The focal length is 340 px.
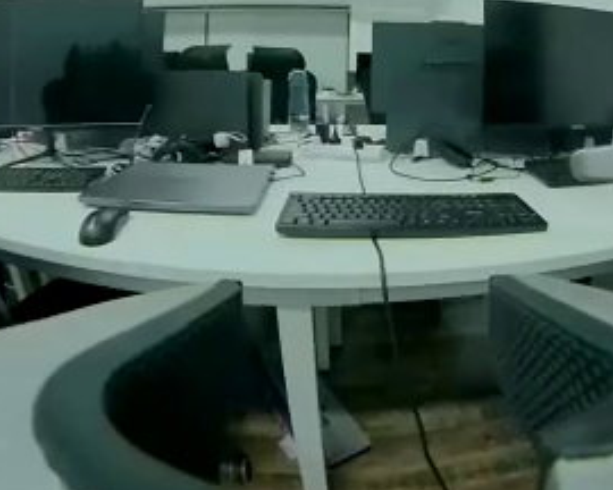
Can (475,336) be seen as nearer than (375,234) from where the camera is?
No

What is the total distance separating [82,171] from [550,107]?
1.238 meters

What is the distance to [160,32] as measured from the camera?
3.102ft

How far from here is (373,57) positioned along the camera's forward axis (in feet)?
3.306

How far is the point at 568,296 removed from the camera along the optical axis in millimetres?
66

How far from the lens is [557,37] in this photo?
0.647 metres

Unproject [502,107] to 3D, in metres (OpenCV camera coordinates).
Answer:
(0.517, -0.336, 0.755)

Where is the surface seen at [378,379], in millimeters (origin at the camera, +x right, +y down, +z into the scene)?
(235, 483, 1240)

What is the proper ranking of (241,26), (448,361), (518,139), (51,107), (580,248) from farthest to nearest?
(241,26)
(448,361)
(518,139)
(51,107)
(580,248)

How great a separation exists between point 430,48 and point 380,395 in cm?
118.6

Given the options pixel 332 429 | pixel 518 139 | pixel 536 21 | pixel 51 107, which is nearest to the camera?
pixel 536 21

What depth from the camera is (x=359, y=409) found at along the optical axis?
44.77 inches

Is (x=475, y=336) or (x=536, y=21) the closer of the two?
(x=536, y=21)

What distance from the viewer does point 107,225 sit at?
1.777 ft

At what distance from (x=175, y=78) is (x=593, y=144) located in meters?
1.328

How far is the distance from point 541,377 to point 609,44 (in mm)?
1137

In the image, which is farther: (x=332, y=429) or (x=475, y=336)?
(x=475, y=336)

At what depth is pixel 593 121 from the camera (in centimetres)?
73.7

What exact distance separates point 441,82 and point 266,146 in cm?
59.4

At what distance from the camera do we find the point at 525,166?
76.1 cm

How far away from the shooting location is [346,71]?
11.506 ft

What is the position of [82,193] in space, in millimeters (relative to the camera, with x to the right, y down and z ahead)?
(-442, -73, 645)

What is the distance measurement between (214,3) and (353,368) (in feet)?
11.686
